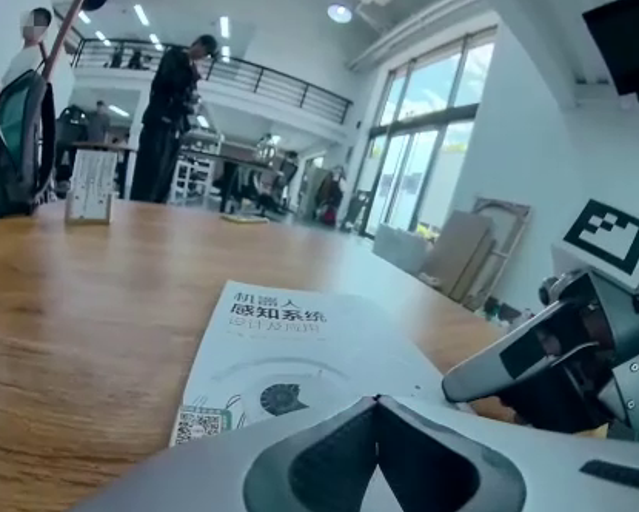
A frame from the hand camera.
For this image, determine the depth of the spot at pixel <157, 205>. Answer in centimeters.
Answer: Its depth is about 72.2 centimeters.
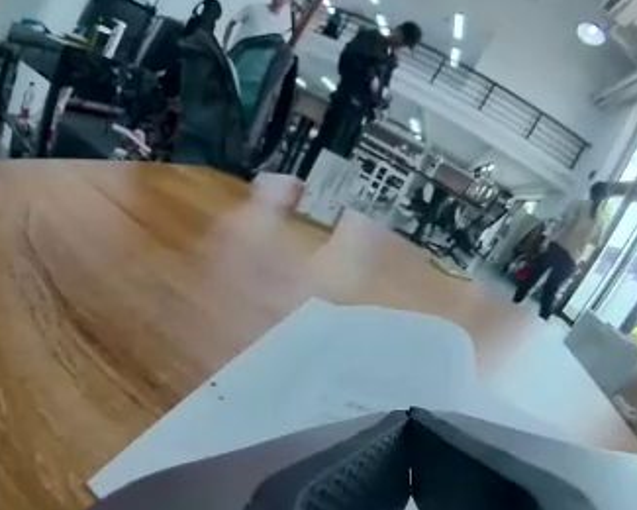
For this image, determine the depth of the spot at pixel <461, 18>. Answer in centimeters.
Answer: Its depth is about 427.1 centimeters.
